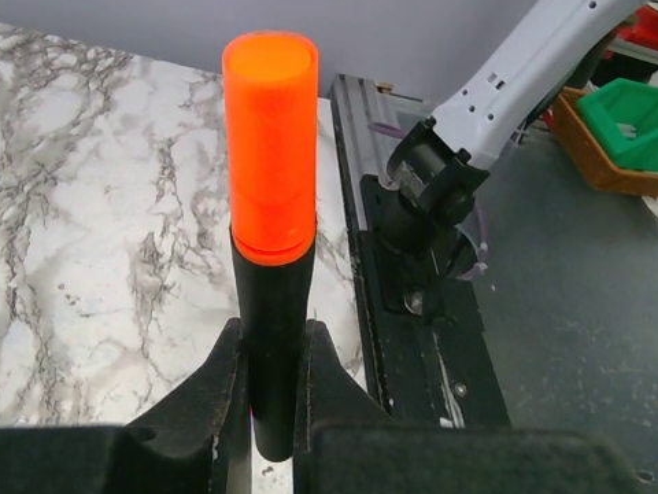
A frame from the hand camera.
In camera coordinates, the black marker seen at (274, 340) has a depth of 0.112 metres.
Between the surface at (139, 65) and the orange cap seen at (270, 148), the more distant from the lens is the surface at (139, 65).
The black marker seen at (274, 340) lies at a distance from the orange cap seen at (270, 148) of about 0.044 metres.
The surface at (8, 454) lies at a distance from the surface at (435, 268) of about 0.582 metres.
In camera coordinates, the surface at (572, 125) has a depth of 0.844 metres.
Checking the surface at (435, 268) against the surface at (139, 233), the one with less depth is the surface at (139, 233).
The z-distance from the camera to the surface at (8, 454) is 0.031 metres.
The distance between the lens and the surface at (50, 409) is 0.381 metres.
